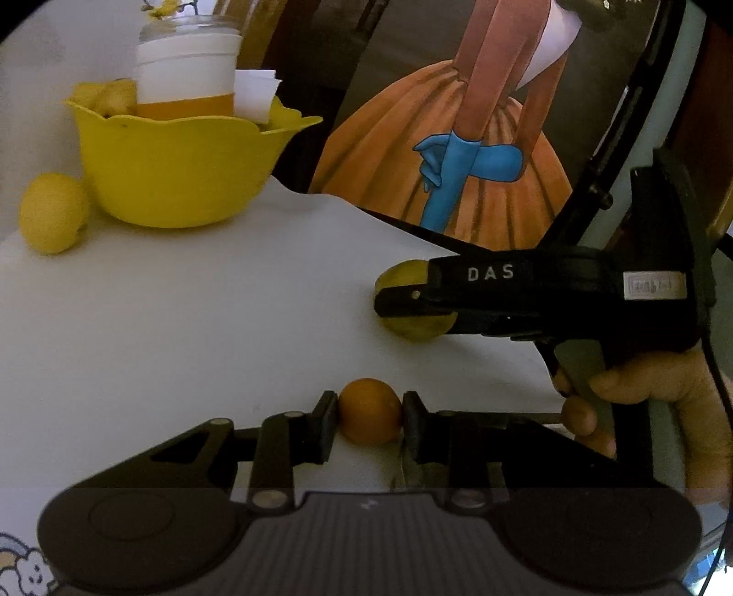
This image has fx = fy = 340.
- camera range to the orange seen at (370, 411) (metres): 0.145
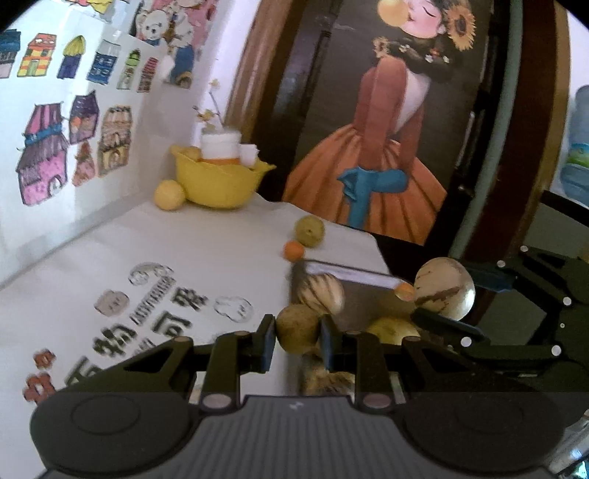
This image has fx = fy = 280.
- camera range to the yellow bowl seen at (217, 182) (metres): 0.473
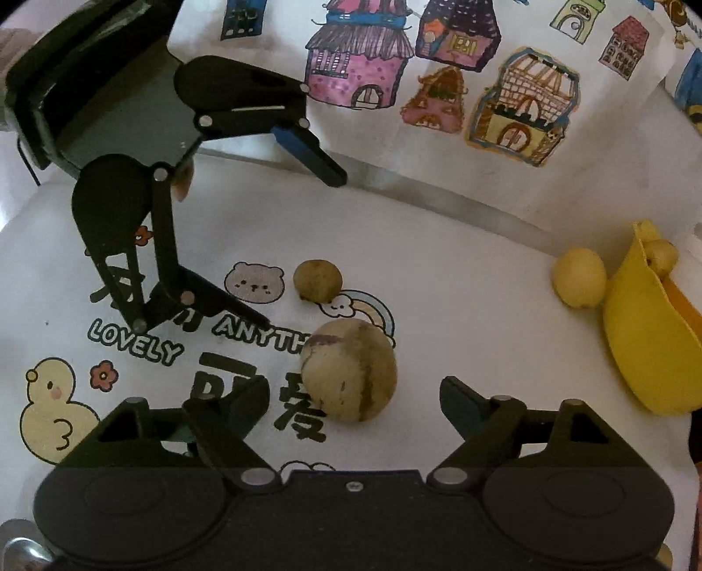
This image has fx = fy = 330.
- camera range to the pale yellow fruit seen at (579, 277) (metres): 0.245
